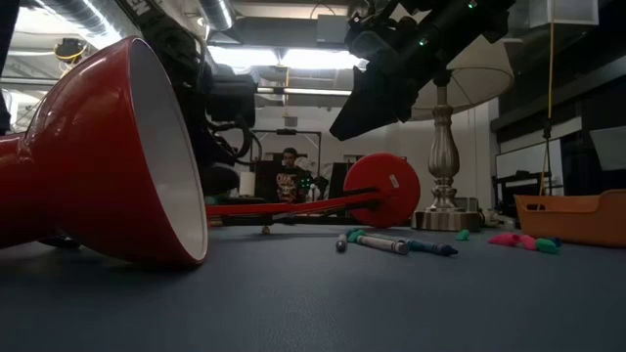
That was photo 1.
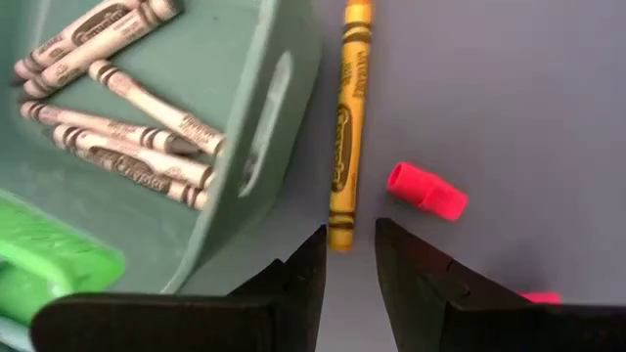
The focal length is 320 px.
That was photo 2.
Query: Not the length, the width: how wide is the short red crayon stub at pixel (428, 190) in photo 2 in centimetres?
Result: 1cm
